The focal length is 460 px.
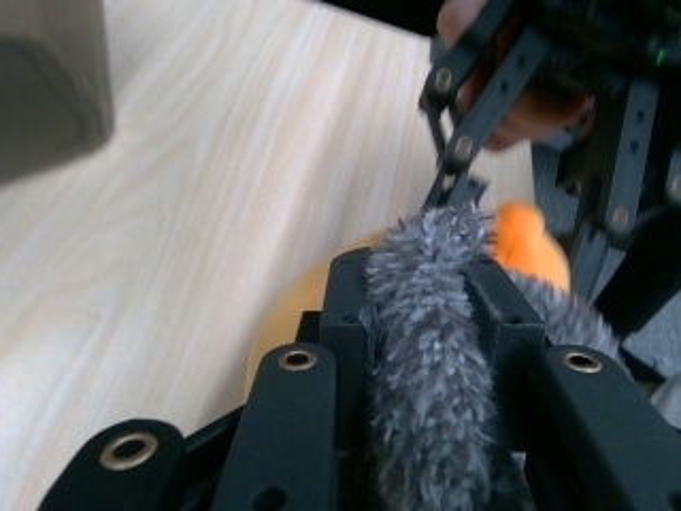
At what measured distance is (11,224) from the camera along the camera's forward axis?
0.782 feet

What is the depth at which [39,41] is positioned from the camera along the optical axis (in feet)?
0.656

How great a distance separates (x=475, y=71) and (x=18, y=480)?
0.225 metres

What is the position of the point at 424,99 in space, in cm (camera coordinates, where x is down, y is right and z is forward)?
(-5.1, 2.7, 14.8)

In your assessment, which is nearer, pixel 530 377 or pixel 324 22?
pixel 530 377

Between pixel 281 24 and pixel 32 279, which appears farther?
pixel 281 24

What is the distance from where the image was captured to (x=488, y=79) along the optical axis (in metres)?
0.161

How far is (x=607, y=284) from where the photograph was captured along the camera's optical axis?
0.473 meters

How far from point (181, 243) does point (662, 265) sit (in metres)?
0.419

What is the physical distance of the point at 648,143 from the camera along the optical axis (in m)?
0.136

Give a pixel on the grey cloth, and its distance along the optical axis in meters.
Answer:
(430,341), 0.081 meters

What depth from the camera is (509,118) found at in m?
0.184

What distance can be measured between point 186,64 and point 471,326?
0.320 meters

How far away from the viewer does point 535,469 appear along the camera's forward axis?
0.071 m

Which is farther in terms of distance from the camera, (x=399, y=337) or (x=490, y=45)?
(x=490, y=45)

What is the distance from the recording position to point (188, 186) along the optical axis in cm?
27.3

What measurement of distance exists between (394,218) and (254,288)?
100 millimetres

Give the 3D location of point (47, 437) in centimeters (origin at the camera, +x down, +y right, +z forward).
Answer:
(7.2, -11.5, 18.9)

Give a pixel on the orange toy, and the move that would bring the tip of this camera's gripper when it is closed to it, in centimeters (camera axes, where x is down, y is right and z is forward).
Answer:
[526,233], offset (-1.3, 3.2, 0.5)
